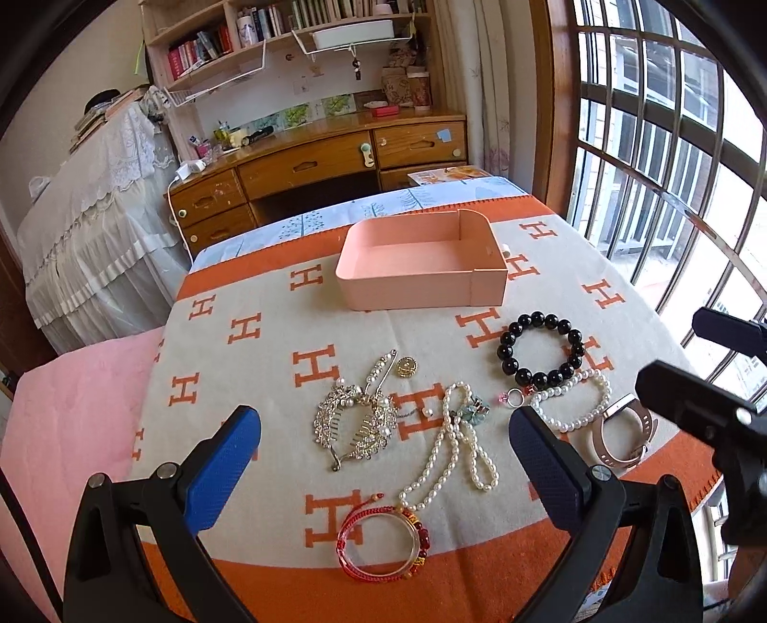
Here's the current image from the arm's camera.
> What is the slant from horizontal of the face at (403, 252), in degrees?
2 deg.
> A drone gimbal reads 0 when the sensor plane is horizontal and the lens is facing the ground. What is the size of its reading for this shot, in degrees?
45 deg.
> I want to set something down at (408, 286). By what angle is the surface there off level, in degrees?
90 deg.
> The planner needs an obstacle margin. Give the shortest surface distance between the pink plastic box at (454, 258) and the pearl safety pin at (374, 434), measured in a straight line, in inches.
3 inches.
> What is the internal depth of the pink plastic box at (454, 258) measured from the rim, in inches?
2 inches.
